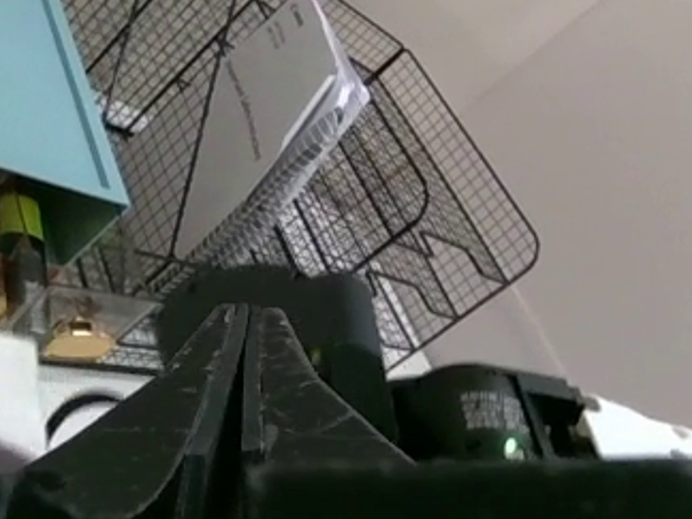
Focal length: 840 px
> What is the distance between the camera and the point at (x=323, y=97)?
605 millimetres.
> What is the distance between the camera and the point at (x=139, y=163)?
760 millimetres.
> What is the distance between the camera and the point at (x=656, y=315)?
955 millimetres.
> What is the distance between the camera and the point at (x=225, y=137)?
684 millimetres.
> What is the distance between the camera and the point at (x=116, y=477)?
74 millimetres.
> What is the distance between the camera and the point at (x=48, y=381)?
569 millimetres.
